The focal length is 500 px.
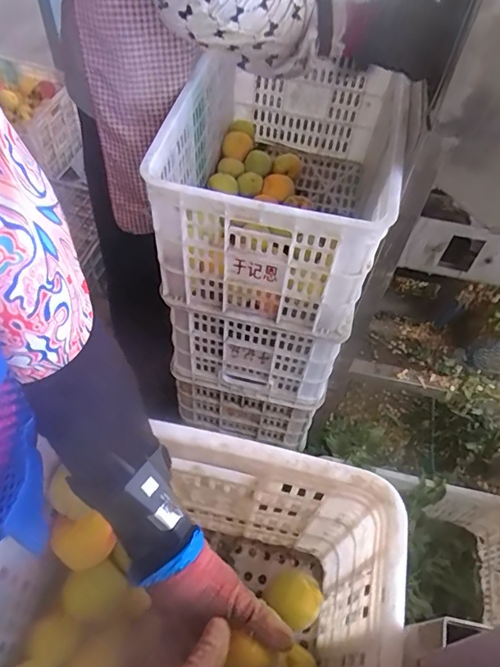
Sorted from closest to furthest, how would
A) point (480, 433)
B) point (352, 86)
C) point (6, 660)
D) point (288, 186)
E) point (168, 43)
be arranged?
point (6, 660)
point (168, 43)
point (352, 86)
point (288, 186)
point (480, 433)

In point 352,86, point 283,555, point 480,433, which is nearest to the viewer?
point 283,555

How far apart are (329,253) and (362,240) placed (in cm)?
5.6

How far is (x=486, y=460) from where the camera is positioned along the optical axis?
1.480 meters

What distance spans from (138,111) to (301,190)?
375 mm

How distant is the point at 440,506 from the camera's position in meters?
1.324

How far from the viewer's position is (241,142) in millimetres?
1046

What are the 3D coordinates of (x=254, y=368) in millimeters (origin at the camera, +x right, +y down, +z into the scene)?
(9, 71, 1006)

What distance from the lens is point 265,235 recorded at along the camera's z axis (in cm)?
69.2

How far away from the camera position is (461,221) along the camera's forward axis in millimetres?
823

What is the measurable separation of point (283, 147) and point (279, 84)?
0.124m

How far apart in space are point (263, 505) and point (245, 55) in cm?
58.0

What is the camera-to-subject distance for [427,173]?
27.51 inches

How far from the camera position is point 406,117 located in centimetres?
71.0

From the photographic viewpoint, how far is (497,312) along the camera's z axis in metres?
1.050

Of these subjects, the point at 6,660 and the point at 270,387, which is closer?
the point at 6,660

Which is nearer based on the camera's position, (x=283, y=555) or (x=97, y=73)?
(x=283, y=555)

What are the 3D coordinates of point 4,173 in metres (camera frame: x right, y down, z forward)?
(-0.121, -0.079, 0.245)

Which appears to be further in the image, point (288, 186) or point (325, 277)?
point (288, 186)

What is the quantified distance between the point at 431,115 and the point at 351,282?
0.777 feet

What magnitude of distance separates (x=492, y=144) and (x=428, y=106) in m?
0.130

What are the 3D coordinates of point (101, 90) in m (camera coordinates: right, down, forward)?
(-0.244, -0.398, 0.812)

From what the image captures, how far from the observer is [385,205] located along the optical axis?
2.172ft
